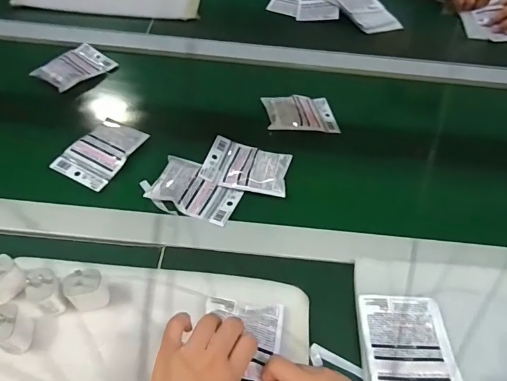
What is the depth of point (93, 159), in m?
0.623
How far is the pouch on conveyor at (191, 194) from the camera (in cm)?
60.2
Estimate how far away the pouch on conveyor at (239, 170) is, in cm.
63.9
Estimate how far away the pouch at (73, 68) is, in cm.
76.5
